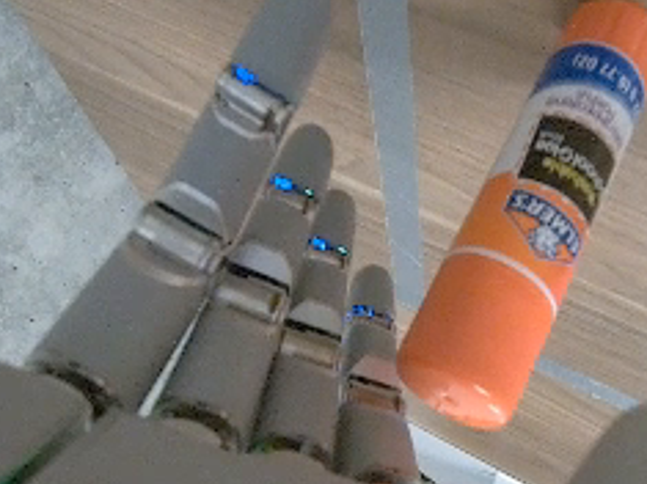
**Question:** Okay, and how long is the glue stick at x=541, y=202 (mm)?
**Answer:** 103 mm

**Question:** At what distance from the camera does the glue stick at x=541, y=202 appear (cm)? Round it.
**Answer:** 13 cm

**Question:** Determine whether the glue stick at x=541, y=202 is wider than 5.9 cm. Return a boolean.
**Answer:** false

